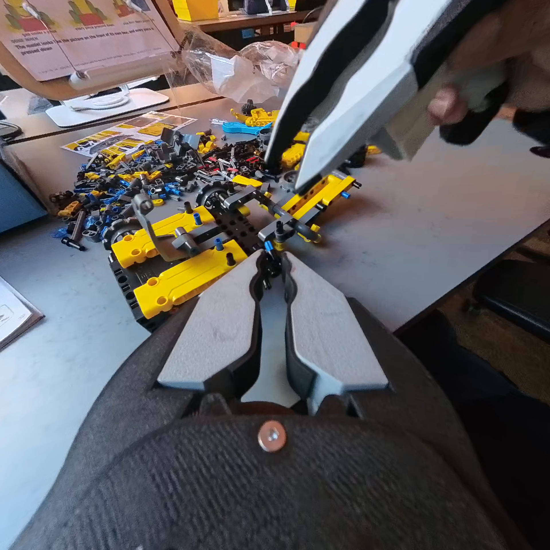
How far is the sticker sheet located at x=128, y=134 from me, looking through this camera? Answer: Roughly 401 millimeters.
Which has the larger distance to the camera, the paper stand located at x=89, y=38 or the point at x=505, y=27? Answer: The paper stand located at x=89, y=38.
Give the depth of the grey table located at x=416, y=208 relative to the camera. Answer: Roughly 237 millimeters.
